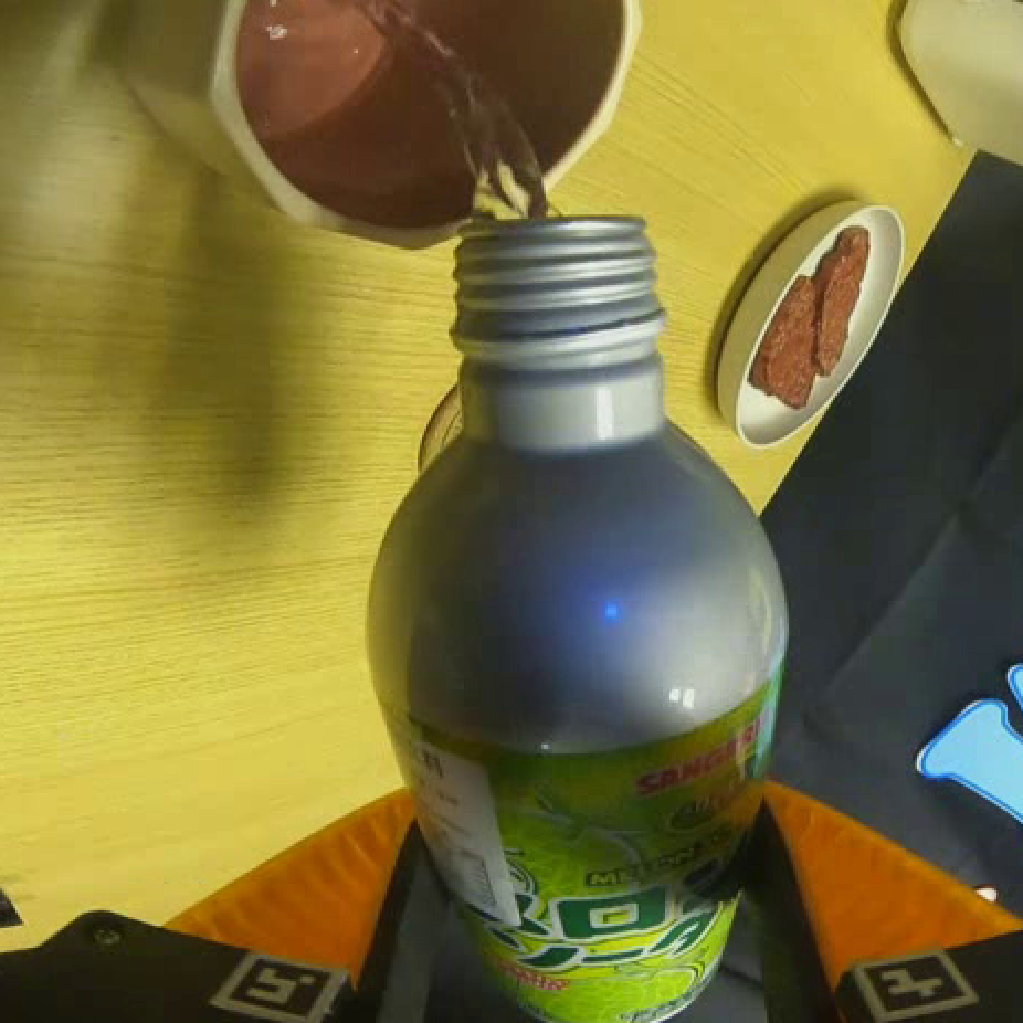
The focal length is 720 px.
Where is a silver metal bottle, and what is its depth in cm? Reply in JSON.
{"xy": [573, 573], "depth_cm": 8.5}
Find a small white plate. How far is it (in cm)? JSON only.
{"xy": [758, 418], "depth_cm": 51.8}
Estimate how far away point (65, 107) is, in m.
0.135
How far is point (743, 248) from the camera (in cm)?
39.4
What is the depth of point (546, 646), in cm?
8.4
